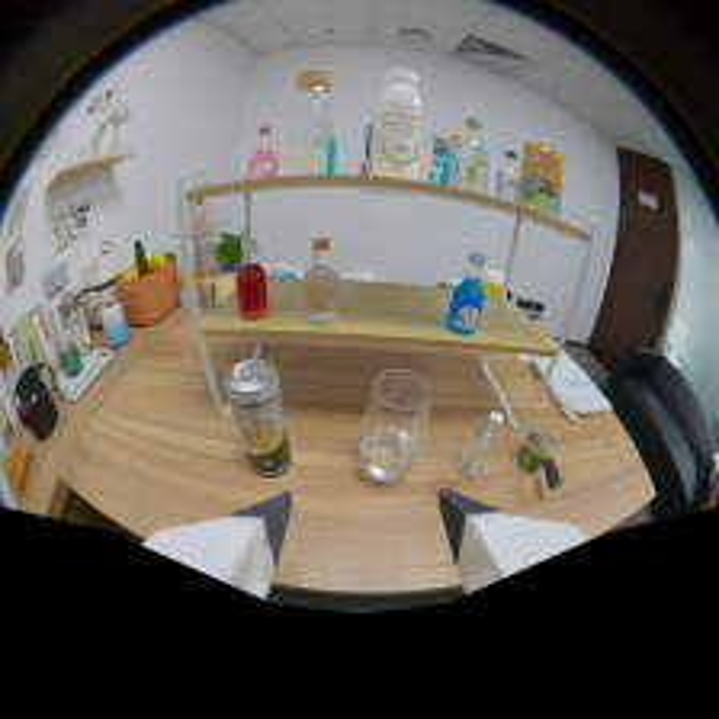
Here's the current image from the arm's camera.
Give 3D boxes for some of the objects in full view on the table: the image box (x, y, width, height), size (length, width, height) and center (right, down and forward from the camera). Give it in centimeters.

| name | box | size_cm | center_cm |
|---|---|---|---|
| beverage can | [225, 360, 67, 115] | [5.2, 4.6, 14.7] | [-10.7, 7.9, 29.3] |
| clear drinking glass | [360, 369, 73, 112] | [7.0, 6.4, 13.6] | [3.7, 8.6, 30.8] |

